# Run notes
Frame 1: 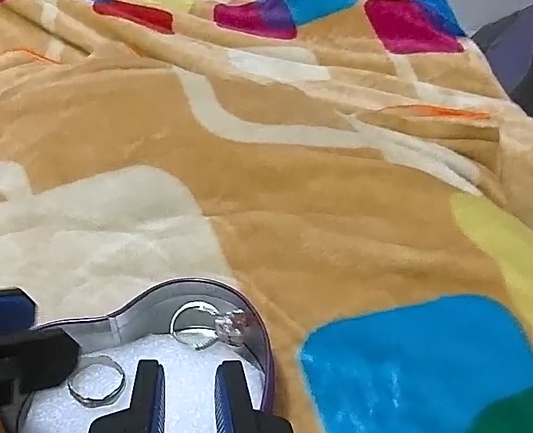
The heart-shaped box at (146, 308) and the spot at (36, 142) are 172 mm apart.
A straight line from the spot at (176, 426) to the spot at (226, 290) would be 57 mm long.
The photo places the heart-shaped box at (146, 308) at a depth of 181 mm.
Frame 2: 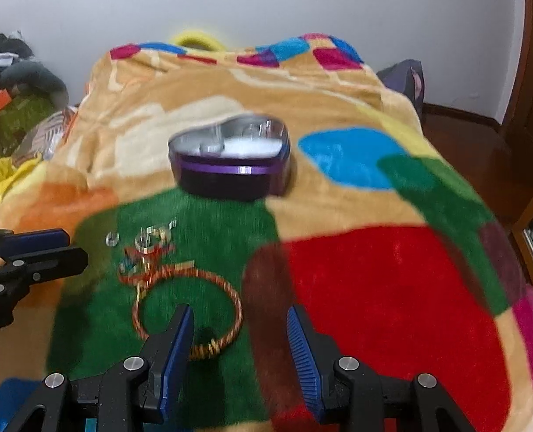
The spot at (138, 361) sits 68 mm from the camera.
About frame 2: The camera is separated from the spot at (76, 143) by 298 mm.
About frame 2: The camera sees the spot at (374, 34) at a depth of 1145 mm.
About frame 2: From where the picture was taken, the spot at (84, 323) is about 123 mm away.
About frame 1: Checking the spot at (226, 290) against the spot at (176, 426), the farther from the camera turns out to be the spot at (226, 290).
